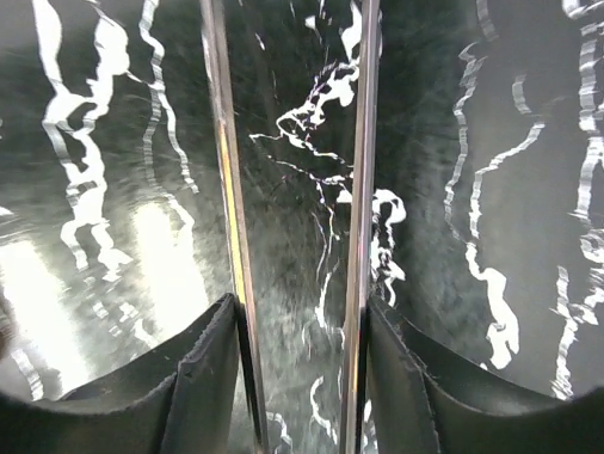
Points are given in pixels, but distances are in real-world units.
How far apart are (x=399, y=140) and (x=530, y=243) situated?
79 millimetres

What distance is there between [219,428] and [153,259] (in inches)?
5.15

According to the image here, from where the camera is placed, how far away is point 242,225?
21.9 centimetres

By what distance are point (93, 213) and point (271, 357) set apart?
11.2 centimetres

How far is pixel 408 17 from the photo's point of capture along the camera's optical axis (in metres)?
0.193

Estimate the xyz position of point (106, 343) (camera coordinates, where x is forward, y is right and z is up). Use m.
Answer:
(0.239, -0.101, -0.060)

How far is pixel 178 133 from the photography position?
210 mm

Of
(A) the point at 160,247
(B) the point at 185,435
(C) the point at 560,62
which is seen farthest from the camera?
(A) the point at 160,247

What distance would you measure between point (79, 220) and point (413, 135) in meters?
0.160

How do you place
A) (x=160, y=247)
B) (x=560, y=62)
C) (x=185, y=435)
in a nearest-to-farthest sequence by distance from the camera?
1. (x=185, y=435)
2. (x=560, y=62)
3. (x=160, y=247)

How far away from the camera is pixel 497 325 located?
8.93 inches

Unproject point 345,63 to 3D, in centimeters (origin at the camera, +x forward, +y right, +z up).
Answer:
(19.9, 1.8, 6.9)

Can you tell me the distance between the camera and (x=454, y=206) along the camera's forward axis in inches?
8.37

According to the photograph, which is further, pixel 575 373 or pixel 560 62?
pixel 575 373

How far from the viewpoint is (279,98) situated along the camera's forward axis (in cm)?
20.4

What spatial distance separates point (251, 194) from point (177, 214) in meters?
0.036

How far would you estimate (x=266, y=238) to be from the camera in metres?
0.221

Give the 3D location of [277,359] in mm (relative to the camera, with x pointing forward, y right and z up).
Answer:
(237, -13, -68)

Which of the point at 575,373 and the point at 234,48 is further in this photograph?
the point at 575,373

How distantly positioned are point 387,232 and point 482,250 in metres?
0.046

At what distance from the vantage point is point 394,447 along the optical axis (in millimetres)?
96

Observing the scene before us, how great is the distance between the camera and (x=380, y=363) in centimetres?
11.2

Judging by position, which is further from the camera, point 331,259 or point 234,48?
point 331,259
